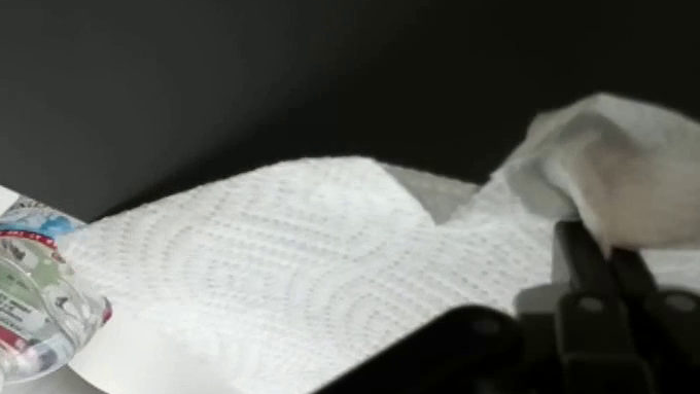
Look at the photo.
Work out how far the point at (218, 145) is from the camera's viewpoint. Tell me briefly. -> Along the camera's viewing axis, the point at (218, 145) is 8.5 in out.
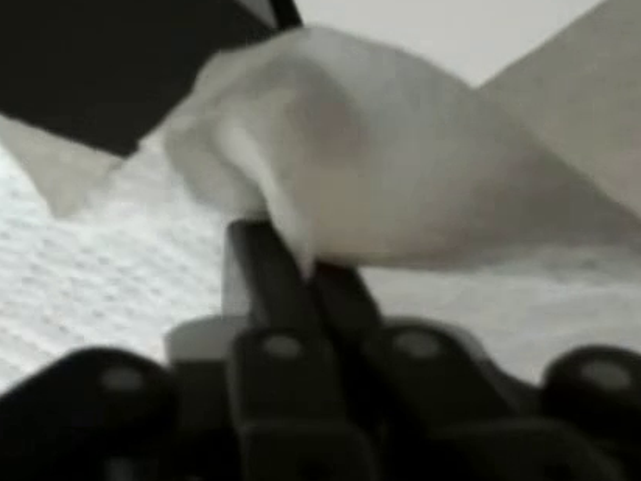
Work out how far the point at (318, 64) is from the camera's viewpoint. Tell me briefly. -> Along the camera's viewing axis, the point at (318, 64) is 6.2 in out.
